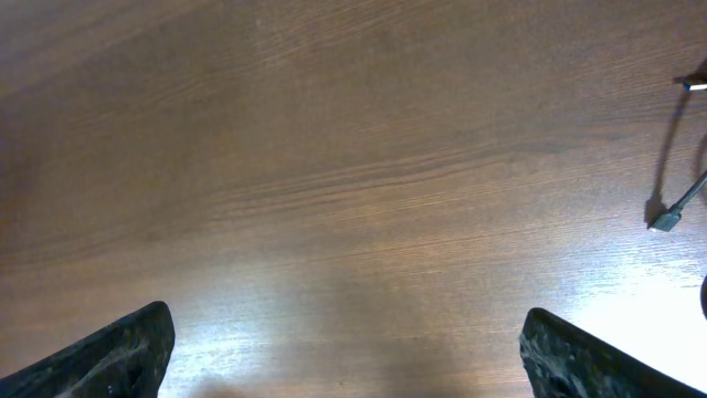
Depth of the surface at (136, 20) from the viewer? Looking through the camera, the surface at (136, 20) is about 47.5 cm away.
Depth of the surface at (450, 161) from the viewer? Looking through the camera, the surface at (450, 161) is about 38.5 cm away.
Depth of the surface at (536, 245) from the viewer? Looking through the camera, the surface at (536, 245) is about 37.1 cm away.
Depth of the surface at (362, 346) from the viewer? Looking through the camera, the surface at (362, 346) is about 44.3 cm away.
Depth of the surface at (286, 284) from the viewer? Looking through the camera, the surface at (286, 284) is about 46.2 cm away.
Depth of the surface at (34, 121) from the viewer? Looking through the camera, the surface at (34, 121) is about 55.3 cm away.
